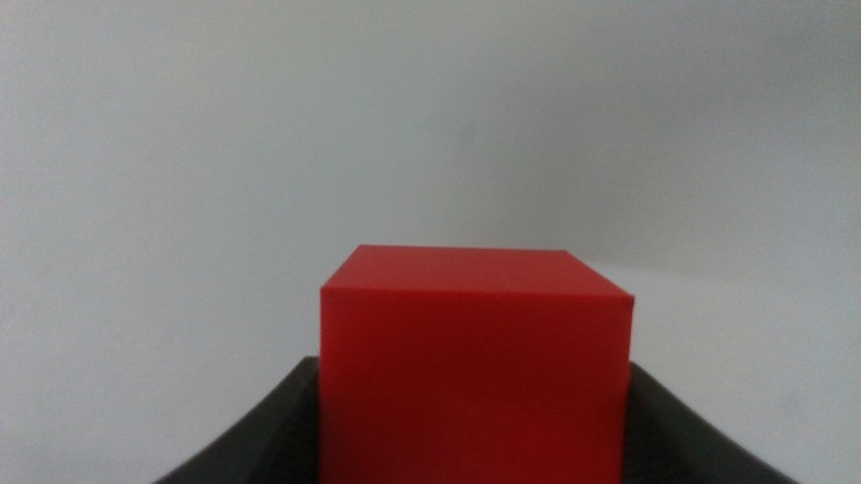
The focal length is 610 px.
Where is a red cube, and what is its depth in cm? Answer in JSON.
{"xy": [476, 342], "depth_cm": 9.6}
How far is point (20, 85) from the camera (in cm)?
19.2
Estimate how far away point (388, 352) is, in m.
0.096
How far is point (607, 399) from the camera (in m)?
0.099
